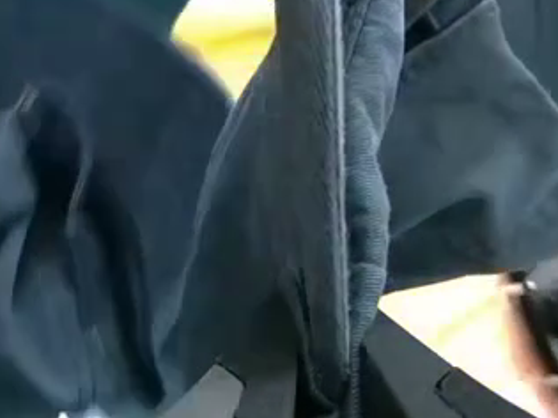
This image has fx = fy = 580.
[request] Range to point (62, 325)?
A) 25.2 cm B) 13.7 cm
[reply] A) 25.2 cm
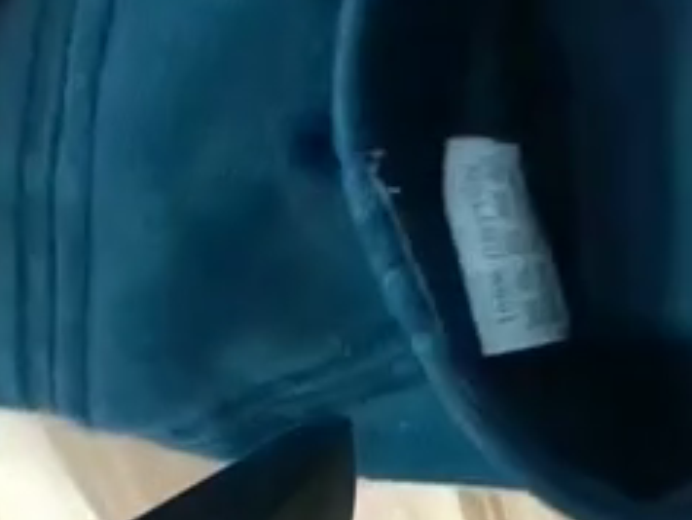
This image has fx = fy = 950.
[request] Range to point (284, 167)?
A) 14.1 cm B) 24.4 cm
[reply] A) 14.1 cm
